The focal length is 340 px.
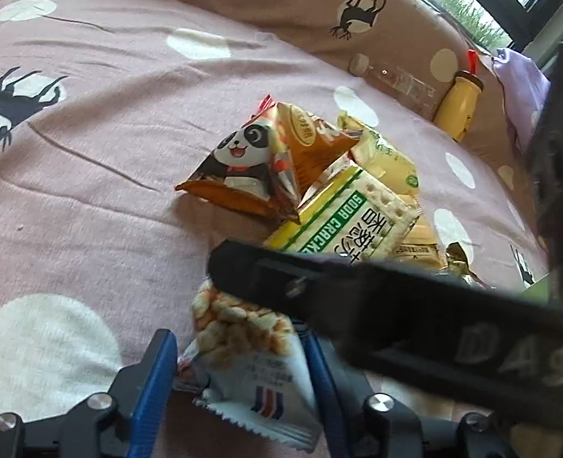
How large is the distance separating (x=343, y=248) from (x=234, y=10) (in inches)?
17.99

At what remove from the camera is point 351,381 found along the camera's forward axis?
0.280 feet

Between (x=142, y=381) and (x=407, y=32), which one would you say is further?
(x=407, y=32)

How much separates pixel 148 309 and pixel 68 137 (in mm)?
115

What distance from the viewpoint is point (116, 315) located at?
0.127 m

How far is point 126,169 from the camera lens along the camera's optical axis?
0.173 m

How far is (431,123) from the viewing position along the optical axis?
521mm

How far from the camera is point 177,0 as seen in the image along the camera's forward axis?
1.216 ft

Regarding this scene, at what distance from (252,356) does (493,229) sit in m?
0.431

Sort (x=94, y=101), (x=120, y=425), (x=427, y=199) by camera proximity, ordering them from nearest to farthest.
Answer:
(x=120, y=425)
(x=94, y=101)
(x=427, y=199)

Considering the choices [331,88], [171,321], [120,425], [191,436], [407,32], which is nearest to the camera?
[120,425]

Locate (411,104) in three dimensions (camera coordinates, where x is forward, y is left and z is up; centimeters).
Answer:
(52.7, -23.1, 21.9)

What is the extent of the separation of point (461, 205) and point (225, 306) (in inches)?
14.42

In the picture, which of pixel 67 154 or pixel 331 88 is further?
pixel 331 88

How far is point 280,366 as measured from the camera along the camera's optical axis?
0.308ft

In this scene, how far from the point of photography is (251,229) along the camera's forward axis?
193mm

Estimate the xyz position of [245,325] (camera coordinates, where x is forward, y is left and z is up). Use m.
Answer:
(0.103, 0.011, -0.031)

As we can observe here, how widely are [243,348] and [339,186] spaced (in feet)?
0.402

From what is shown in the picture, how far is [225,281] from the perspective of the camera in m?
0.098

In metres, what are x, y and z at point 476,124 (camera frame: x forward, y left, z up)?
(0.589, -0.410, 0.221)

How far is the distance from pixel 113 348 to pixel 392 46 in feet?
1.979

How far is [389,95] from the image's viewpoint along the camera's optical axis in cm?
50.9

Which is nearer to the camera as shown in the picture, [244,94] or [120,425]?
[120,425]
